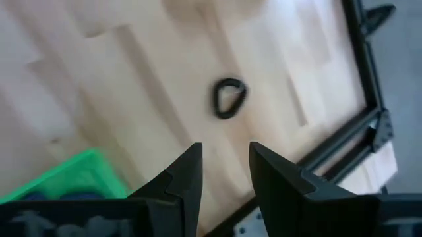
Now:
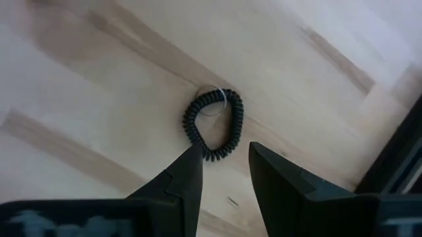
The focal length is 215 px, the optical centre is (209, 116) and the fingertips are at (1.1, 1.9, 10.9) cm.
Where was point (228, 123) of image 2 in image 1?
[236, 100]
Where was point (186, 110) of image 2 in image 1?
[216, 86]
